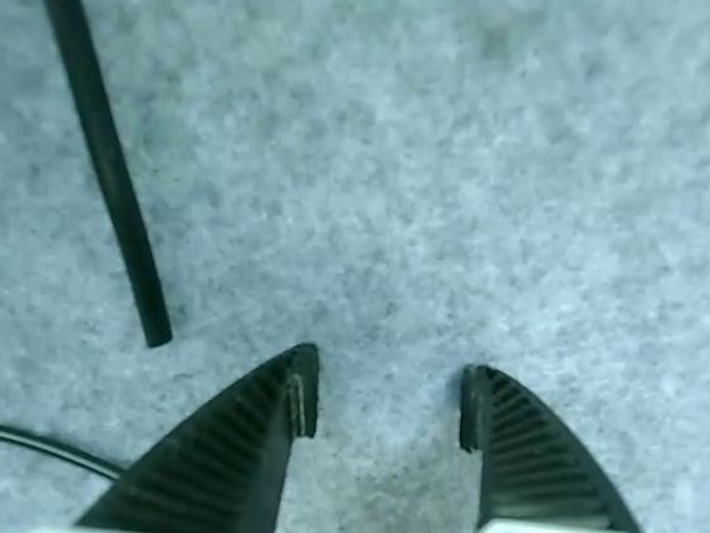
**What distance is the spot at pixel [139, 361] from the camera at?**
15cm, roughly.

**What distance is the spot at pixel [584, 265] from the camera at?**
14cm, roughly.

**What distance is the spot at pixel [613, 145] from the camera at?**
13cm, roughly.

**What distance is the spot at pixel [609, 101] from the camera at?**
12cm, roughly.

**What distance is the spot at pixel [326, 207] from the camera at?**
13cm, roughly.

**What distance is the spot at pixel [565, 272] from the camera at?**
14cm, roughly.

